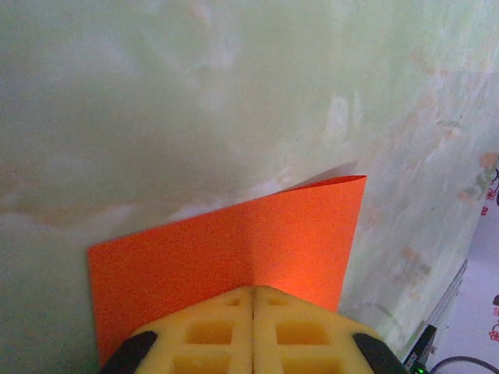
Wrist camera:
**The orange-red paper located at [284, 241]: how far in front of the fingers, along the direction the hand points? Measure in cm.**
0.7 centimeters

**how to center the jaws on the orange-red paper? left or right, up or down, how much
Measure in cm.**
1.0 centimeters right, 1.1 centimeters up

